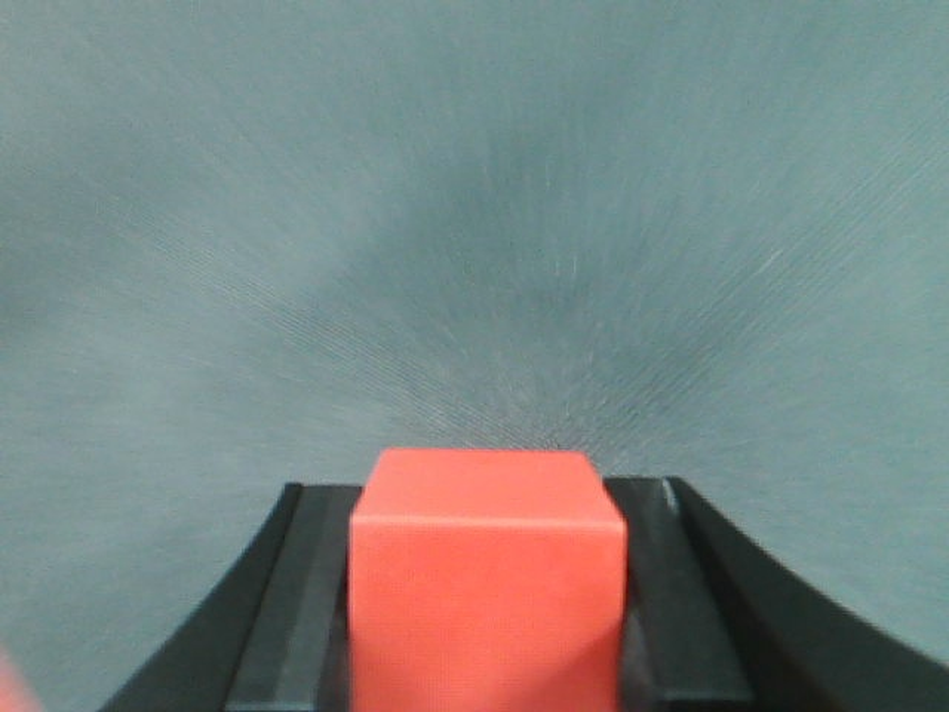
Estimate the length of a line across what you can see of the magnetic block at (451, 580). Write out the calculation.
True size: about 3.4 cm
Endpoints: (349, 580), (625, 580)
Size in pixels = 625 - 349 = 276 px
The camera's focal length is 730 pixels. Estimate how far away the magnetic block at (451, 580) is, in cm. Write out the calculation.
Depth = focal length * true size / size in pixels = 730 * 3.4 / 276 = 9.0 cm
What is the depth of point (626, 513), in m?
0.099
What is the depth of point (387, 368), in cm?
24.5
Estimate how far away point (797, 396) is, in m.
0.242
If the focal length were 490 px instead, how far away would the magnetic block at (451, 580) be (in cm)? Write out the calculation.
Depth = focal length * true size / size in pixels = 490 * 3.4 / 276 = 6.0 cm
